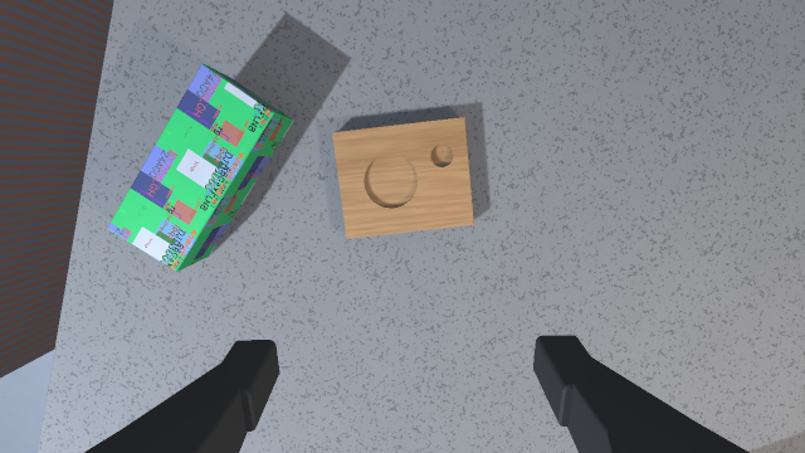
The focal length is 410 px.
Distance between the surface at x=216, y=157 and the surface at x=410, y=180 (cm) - 15 cm
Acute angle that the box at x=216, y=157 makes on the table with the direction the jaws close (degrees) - 55°
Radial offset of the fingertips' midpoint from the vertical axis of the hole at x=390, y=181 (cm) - 3 cm
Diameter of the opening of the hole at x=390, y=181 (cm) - 4 cm
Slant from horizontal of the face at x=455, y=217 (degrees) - 0°
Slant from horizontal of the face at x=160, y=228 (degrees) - 0°
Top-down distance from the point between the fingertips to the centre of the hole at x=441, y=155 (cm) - 6 cm
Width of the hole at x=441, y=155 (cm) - 2 cm
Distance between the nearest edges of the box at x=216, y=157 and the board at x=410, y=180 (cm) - 4 cm
